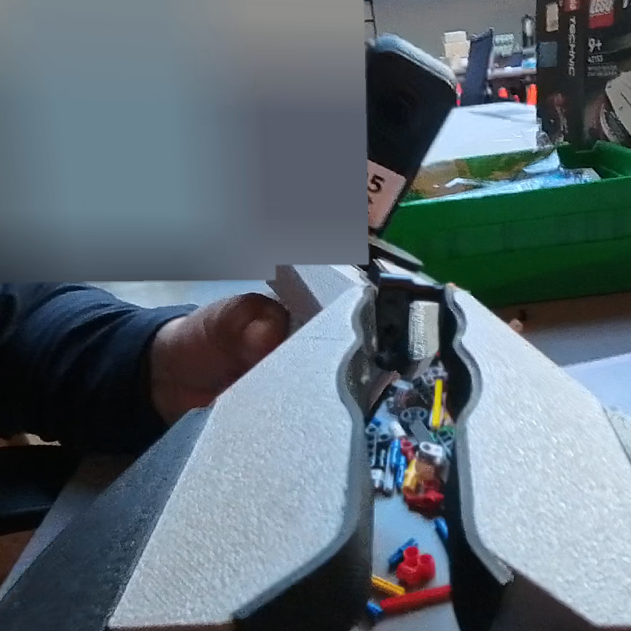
more distant: the green bin at [535, 229] or the spot at pixel [557, 610] ... The green bin at [535, 229]
the spot at pixel [597, 492] observed depth ... 7 centimeters
the spot at pixel [501, 460] depth from viewpoint ... 8 centimeters
depth of the spot at pixel [423, 592] ... 23 centimeters
farther from camera (the spot at pixel [606, 281] vs the spot at pixel [18, 522]) ... The spot at pixel [606, 281]
the spot at pixel [107, 602] z-depth ... 7 centimeters
